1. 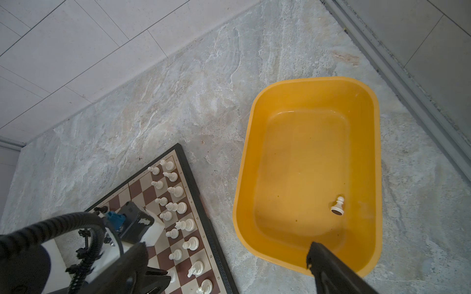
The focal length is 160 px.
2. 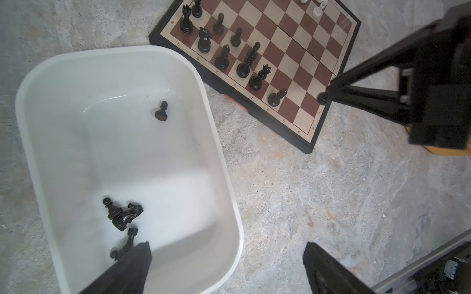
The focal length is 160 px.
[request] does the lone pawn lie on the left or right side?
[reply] left
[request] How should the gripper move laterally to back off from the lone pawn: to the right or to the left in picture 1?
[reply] left
